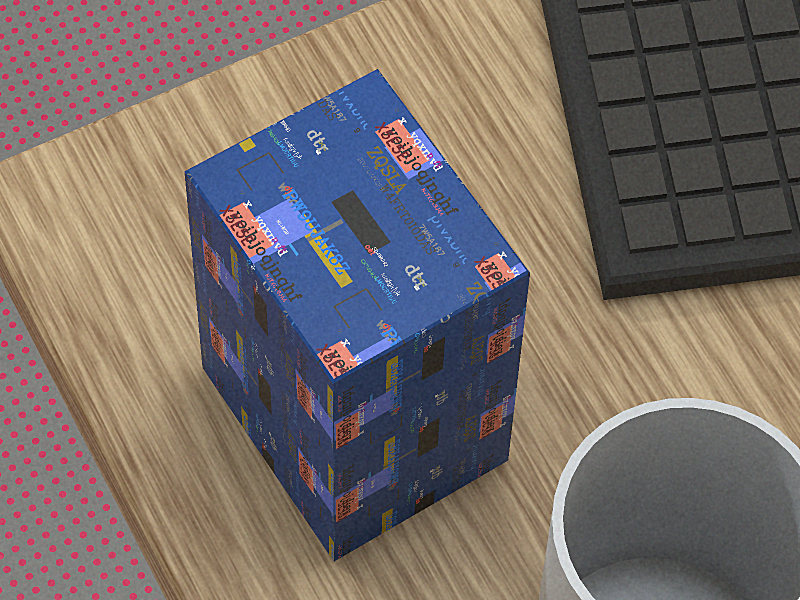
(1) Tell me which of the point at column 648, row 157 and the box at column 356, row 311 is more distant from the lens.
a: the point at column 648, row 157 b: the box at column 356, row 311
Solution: a
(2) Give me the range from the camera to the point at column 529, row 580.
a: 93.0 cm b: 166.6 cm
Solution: a
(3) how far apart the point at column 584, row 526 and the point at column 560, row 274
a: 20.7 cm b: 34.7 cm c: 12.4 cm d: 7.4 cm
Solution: c
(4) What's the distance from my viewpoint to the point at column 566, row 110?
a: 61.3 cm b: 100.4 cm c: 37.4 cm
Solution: b
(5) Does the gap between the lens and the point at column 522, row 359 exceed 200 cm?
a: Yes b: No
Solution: b
